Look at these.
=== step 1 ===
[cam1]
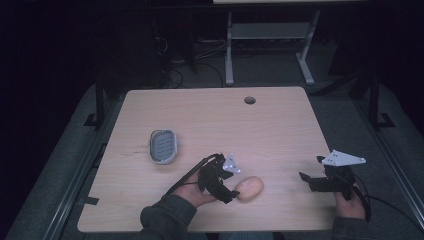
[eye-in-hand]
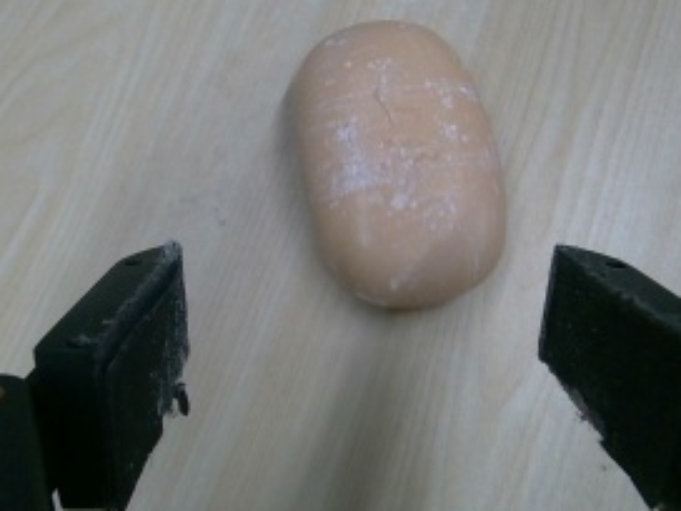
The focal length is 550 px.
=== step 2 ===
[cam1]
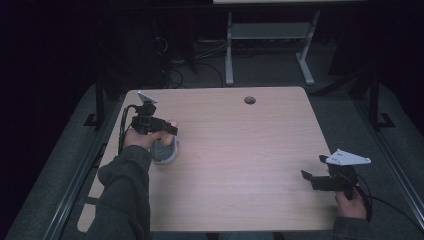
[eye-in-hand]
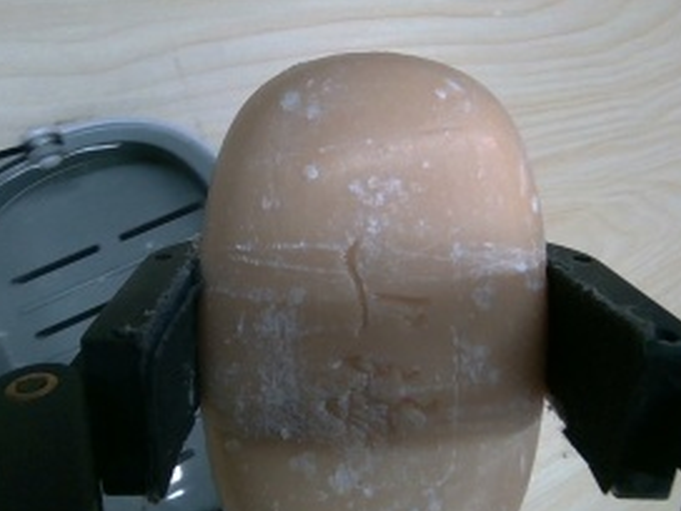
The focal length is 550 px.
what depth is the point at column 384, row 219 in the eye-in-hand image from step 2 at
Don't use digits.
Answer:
Seven centimetres
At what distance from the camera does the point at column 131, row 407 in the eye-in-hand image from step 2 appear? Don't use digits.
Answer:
Seven centimetres
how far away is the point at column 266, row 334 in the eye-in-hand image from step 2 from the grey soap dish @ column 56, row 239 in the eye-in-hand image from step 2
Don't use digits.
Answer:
Thirteen centimetres
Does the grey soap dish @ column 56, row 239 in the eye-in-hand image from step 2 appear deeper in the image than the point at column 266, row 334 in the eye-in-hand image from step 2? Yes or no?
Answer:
Yes
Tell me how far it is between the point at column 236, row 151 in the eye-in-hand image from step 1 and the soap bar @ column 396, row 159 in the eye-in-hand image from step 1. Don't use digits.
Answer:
Six centimetres
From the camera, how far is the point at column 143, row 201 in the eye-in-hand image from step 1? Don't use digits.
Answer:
Eighteen centimetres
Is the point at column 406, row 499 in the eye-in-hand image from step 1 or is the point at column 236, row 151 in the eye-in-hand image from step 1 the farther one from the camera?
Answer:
The point at column 236, row 151 in the eye-in-hand image from step 1
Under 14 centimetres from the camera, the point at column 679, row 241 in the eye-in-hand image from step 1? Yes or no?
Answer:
No
